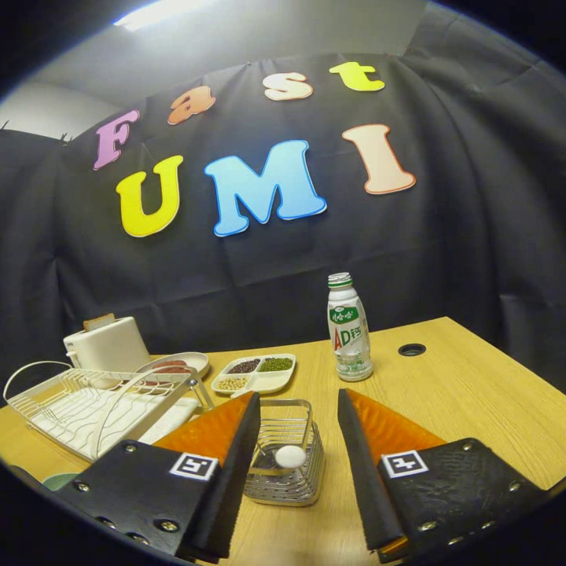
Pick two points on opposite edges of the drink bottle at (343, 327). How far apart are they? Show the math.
Physical size ≈ 5.9 cm
Endpoints: (329, 330), (367, 324)
Apparent size = √((367 − 329)² + (330 − 324)²) = 38 px
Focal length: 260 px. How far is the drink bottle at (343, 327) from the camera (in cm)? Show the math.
Depth = focal length × physical size ÷ apparent size = 260 × 5.9 ÷ 38 = 40.4 cm
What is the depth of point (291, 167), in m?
0.675
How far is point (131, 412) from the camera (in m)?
0.333
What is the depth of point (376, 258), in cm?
69.0
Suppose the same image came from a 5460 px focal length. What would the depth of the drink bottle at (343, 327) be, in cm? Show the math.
Depth = focal length × physical size ÷ apparent size = 5460 × 5.9 ÷ 38 = 847.7 cm
